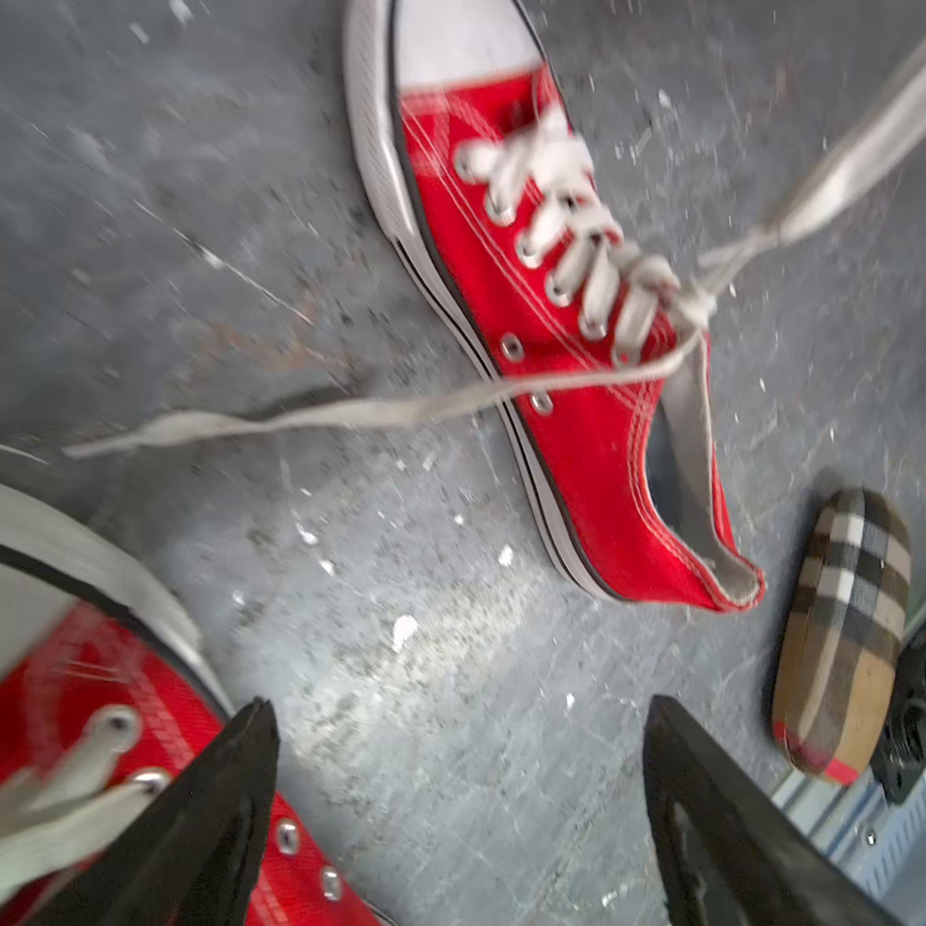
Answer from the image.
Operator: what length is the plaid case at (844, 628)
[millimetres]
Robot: about 154 millimetres
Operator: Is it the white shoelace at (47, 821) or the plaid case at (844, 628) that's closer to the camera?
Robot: the white shoelace
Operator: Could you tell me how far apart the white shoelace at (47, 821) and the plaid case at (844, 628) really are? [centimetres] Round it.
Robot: about 35 centimetres
